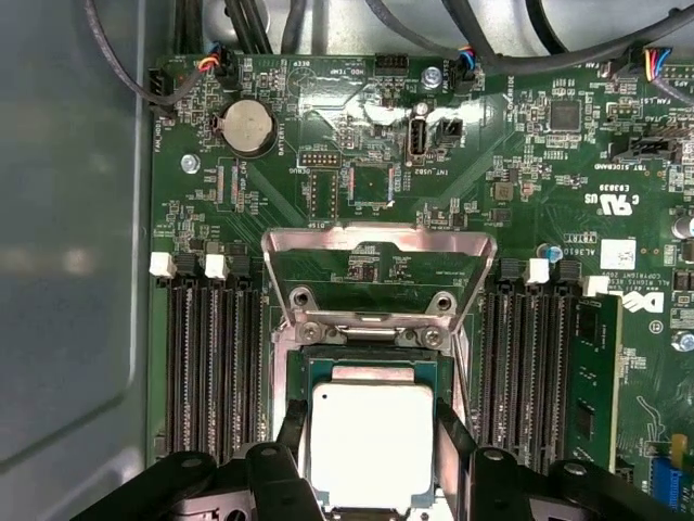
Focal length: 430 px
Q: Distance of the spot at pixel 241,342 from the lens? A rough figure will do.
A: About 173 millimetres.
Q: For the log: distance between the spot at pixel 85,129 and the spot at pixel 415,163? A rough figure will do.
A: About 116 millimetres.
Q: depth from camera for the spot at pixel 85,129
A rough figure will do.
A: About 137 millimetres.
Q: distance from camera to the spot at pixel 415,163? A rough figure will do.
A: About 170 millimetres.
